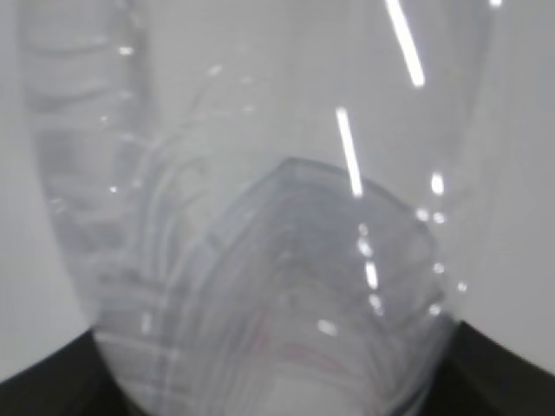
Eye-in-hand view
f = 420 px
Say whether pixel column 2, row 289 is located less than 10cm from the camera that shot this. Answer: No
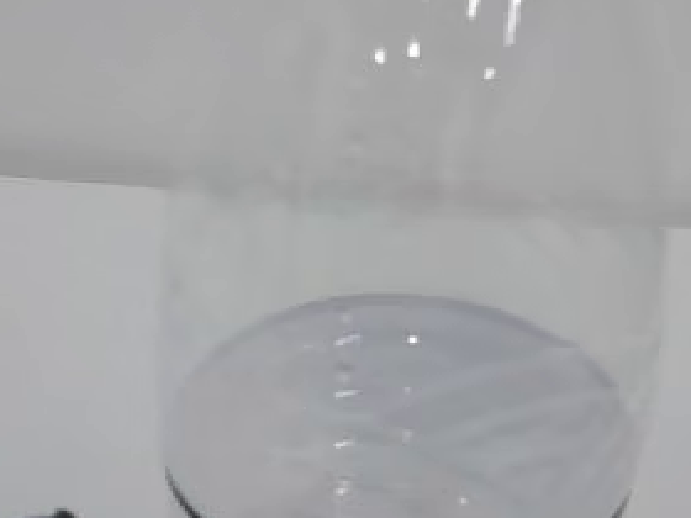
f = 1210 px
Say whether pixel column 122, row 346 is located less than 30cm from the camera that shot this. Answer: No
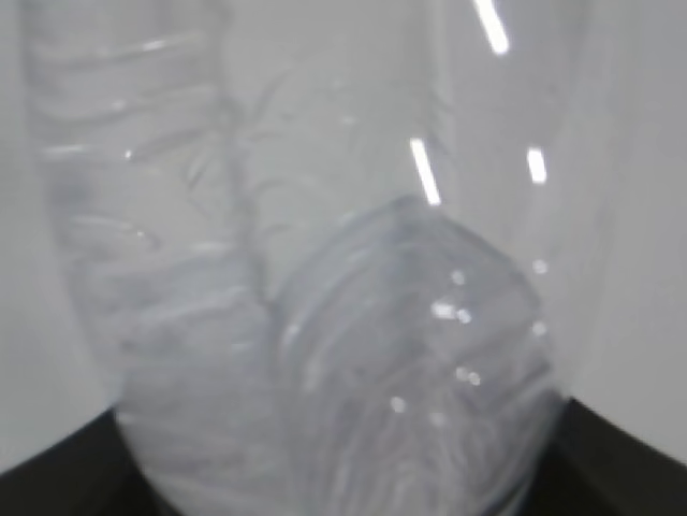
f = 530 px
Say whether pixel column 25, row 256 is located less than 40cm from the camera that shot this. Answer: Yes
